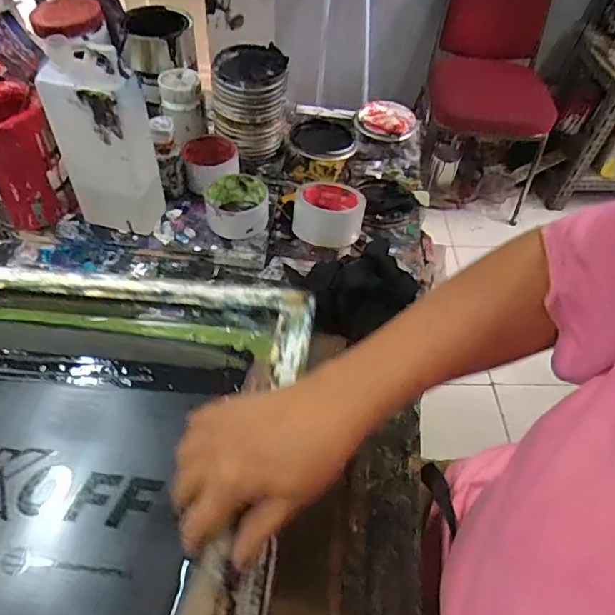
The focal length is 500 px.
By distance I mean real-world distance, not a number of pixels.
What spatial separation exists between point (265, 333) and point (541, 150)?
6.308ft

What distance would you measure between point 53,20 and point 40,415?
0.555 metres

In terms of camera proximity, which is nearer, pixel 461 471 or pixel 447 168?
pixel 461 471

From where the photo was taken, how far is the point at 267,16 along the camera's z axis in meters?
0.726

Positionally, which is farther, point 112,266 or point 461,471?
point 112,266

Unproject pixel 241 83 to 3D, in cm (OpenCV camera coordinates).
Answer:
(-8.7, -29.2, 66.0)

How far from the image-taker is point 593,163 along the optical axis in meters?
1.978

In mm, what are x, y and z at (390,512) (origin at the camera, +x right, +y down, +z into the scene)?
(79, 196, 468)

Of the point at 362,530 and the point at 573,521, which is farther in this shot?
the point at 362,530

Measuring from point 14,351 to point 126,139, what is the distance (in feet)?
0.860

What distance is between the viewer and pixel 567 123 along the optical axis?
1997mm

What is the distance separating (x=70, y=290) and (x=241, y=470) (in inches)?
13.32

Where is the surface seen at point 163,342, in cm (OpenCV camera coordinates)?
(-15.7, 3.8, 53.7)

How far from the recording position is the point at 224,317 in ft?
1.737

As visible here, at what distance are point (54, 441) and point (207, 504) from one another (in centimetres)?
23.6

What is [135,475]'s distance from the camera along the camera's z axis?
437 mm

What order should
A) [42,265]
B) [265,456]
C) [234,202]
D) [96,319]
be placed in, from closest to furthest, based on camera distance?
[265,456] < [96,319] < [42,265] < [234,202]

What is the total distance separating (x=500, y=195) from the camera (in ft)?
6.791

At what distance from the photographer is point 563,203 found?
82.73 inches

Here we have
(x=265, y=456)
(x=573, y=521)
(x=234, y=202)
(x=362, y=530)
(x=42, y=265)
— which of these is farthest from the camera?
(x=234, y=202)

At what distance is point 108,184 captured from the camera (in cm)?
60.1

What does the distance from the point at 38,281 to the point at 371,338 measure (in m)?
0.389

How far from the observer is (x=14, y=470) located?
17.31 inches
